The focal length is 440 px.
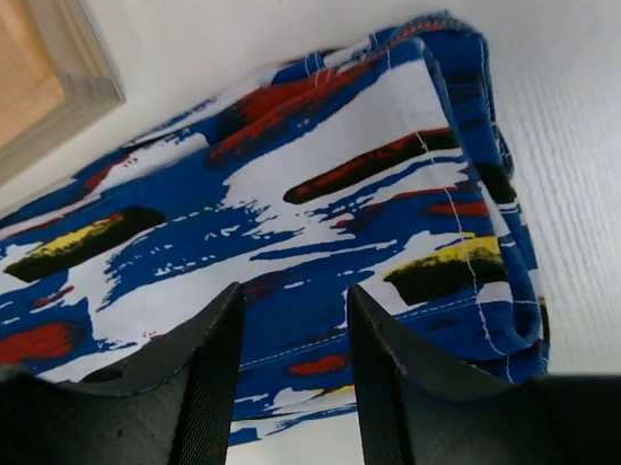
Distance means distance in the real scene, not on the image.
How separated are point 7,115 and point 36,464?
28.8 centimetres

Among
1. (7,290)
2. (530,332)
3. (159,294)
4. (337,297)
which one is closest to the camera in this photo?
(530,332)

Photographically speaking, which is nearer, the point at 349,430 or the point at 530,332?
the point at 530,332

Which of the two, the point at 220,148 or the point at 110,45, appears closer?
the point at 220,148

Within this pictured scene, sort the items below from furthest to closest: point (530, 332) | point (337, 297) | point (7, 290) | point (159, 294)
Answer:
point (7, 290), point (159, 294), point (337, 297), point (530, 332)

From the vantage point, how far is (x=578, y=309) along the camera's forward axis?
0.806 ft

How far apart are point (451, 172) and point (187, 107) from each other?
0.556 feet

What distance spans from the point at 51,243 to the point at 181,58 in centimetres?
15.6

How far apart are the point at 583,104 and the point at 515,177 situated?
0.153 ft

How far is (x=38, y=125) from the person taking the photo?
265 mm

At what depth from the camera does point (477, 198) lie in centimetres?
21.1

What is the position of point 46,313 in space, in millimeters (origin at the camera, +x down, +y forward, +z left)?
(60, 322, 196)

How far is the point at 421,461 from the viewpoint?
0.06 m

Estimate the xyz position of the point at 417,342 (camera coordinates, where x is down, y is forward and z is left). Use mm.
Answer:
(24, 95, -23)

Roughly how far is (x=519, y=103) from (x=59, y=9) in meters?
0.27

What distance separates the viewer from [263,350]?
261mm

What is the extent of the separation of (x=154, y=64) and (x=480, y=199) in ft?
0.70

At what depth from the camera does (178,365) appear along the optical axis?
3.10 inches

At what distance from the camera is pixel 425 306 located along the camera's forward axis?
0.23 metres

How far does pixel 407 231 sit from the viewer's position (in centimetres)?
22.4

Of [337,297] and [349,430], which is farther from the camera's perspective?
[349,430]

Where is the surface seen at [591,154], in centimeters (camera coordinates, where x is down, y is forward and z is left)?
(-4.0, 22.7, -14.3)

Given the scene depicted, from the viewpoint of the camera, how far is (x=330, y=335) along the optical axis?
9.77 inches
